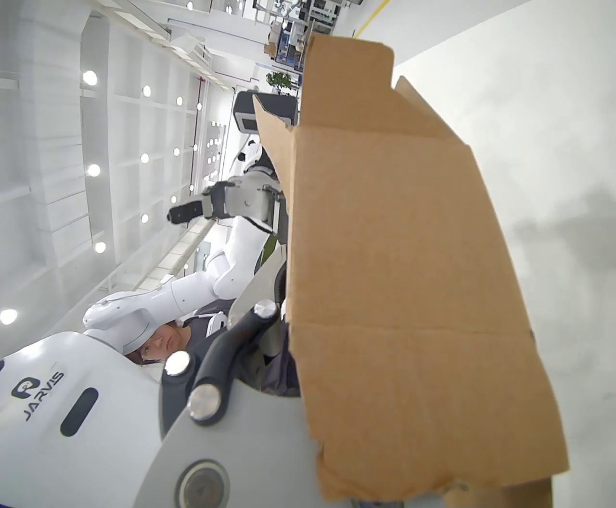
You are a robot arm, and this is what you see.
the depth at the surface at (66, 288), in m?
3.915 m
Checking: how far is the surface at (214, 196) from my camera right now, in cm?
26.8 cm
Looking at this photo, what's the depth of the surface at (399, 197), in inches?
3.1 in
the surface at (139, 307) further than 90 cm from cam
nope
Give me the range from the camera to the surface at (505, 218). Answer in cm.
21.4 cm
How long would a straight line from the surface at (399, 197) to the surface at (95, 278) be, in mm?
6177 mm
